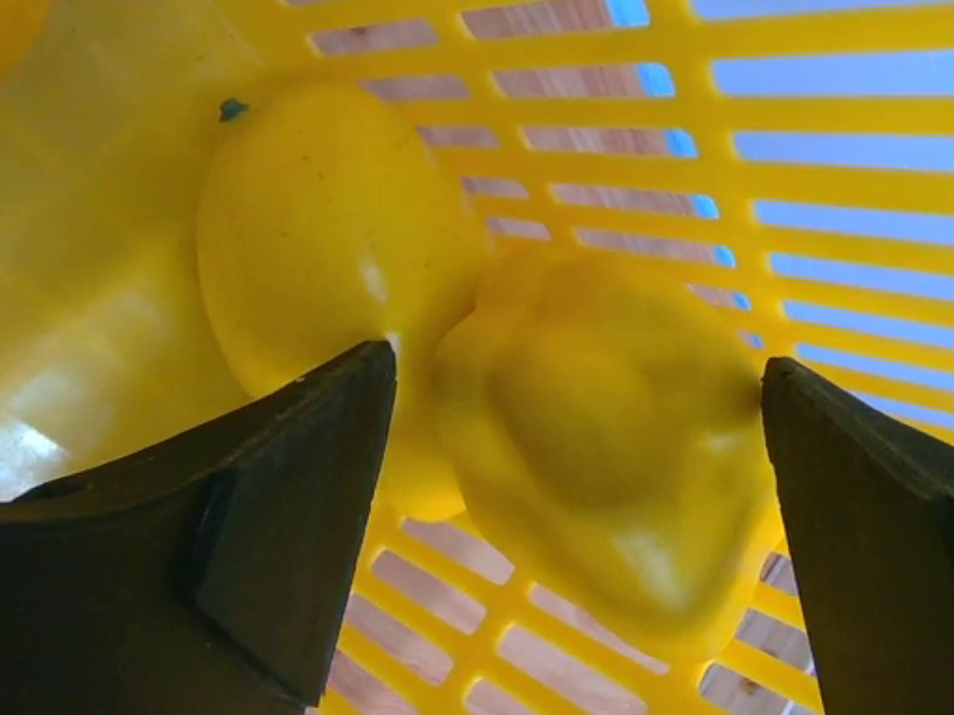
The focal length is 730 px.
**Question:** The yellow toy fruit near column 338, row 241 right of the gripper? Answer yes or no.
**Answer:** no

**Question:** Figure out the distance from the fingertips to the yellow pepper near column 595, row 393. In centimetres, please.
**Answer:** 2.1 centimetres, roughly.

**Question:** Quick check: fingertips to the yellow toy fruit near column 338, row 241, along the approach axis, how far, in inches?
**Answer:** 0.7 inches ahead.

